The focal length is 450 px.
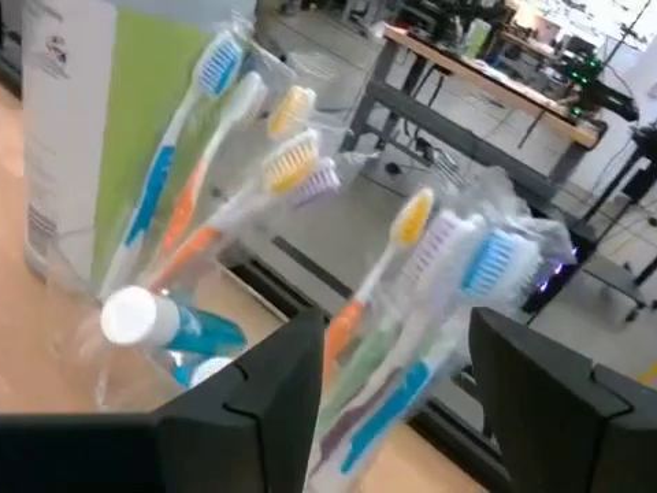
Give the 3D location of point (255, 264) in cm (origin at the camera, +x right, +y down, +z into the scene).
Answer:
(-5.9, 1.5, 36.2)

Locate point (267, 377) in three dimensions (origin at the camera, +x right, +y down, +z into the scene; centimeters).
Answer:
(-0.9, 2.0, 7.0)

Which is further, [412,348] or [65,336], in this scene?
[65,336]

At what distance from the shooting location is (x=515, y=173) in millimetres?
2289

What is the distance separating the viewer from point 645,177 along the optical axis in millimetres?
2627

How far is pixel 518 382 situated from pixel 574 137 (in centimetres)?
237.1

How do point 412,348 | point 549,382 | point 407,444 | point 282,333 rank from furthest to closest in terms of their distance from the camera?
1. point 407,444
2. point 412,348
3. point 282,333
4. point 549,382

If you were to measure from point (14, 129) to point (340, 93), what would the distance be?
12.080 ft

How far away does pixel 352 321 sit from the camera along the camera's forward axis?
0.189 meters

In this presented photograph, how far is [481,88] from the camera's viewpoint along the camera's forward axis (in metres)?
2.210

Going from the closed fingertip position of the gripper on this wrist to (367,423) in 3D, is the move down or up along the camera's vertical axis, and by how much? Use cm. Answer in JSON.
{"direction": "down", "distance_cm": 5.8}

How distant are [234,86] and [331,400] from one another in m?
0.161

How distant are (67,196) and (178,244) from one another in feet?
0.242

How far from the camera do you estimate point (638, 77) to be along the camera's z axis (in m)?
3.673

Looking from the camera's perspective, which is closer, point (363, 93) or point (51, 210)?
point (51, 210)

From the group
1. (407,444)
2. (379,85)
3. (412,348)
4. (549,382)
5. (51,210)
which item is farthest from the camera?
(379,85)

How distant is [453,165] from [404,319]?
272.2cm

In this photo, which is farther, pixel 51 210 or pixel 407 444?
pixel 407 444

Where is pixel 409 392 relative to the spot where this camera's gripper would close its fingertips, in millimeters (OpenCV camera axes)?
(17, 42, 74)

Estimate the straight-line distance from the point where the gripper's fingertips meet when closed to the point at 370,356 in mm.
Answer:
85

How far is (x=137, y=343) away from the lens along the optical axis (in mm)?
168

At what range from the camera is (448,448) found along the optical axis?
0.298 m

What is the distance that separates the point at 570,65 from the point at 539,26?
88.13 inches

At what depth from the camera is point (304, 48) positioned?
14.272 feet

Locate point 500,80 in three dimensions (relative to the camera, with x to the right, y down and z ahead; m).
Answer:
(0.890, -0.860, 2.235)

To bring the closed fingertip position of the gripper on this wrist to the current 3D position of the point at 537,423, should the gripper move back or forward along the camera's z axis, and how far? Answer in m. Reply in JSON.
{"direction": "back", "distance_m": 0.036}

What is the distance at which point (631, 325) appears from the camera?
2.543m
